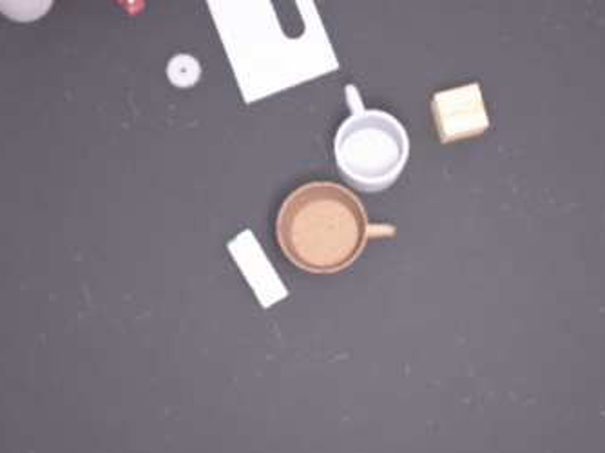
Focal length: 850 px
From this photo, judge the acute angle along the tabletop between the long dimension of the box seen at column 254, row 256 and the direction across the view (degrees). 59 degrees
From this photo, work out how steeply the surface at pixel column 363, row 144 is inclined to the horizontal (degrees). 1 degree
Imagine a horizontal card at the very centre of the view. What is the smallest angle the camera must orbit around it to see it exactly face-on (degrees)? 5 degrees
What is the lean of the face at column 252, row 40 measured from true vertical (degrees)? 90 degrees
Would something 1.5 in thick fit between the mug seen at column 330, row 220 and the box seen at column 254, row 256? no
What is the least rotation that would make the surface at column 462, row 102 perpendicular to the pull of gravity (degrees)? 0 degrees
